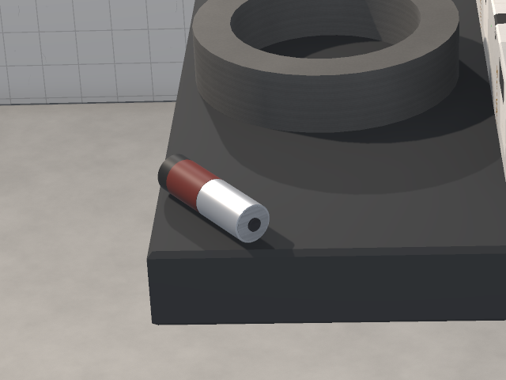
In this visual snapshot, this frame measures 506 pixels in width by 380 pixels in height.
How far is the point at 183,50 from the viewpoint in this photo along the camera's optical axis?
2.707m

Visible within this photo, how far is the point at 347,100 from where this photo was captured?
0.770m

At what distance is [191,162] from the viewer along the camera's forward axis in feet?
2.392

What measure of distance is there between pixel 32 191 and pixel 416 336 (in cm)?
58.3

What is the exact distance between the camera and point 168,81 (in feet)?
8.956

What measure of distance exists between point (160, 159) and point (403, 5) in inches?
70.10

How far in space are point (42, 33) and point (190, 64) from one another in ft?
6.210

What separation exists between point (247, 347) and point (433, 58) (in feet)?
4.722

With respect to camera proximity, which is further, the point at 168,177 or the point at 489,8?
the point at 489,8

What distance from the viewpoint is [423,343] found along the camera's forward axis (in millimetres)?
2193

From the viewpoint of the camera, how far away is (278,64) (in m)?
0.775

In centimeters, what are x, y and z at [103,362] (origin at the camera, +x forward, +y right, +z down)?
(218.9, -16.1, 18.5)

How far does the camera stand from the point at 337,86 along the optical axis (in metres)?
0.767

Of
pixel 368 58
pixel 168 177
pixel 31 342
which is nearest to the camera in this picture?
pixel 168 177

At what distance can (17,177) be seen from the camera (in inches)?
101.39

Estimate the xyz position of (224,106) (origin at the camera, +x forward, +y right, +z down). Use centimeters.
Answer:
(79.2, -1.1, -3.2)

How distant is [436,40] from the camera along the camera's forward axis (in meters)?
0.787

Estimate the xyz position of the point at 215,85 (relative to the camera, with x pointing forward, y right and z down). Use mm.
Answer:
(792, -15, -41)

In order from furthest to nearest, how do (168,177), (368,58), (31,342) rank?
(31,342), (368,58), (168,177)

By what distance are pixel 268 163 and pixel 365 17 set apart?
118 mm

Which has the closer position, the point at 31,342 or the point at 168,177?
the point at 168,177

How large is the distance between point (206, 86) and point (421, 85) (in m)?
0.085

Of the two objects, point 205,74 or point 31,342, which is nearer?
point 205,74
